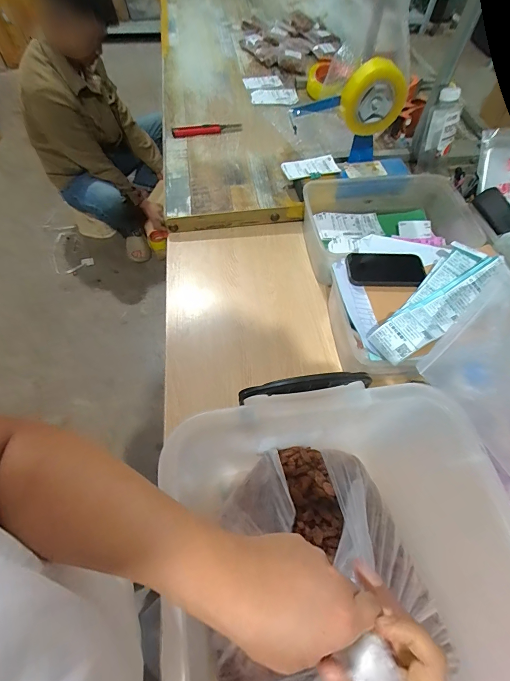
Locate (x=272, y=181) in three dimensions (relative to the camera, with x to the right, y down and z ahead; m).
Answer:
(0.043, -0.404, 0.839)

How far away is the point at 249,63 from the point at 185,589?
1452 millimetres

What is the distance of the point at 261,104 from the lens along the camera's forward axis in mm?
1030

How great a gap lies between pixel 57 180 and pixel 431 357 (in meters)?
1.701

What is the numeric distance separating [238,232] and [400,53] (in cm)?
78.4

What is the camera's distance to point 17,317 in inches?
64.08

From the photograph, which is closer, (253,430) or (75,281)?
(253,430)

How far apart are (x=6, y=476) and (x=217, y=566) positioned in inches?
6.09

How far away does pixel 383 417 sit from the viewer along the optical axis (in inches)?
15.54

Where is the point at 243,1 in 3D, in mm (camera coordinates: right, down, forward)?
(-51, -1495, 1460)

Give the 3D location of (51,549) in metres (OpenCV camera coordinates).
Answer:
(-0.141, 0.145, 0.230)

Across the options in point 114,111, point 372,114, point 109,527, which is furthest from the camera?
point 114,111

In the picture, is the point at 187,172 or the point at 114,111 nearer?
the point at 187,172

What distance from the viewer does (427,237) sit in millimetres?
785

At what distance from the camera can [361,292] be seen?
0.614 m

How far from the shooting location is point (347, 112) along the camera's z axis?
682 millimetres

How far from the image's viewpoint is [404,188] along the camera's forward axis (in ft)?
2.593

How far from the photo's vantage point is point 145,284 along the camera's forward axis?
160.7 cm

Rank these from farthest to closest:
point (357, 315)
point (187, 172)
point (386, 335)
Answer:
point (187, 172) → point (357, 315) → point (386, 335)

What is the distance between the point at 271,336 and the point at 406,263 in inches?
30.52

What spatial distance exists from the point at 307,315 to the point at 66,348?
135.5 centimetres

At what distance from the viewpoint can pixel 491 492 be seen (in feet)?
1.069

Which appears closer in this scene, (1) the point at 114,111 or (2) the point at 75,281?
(1) the point at 114,111
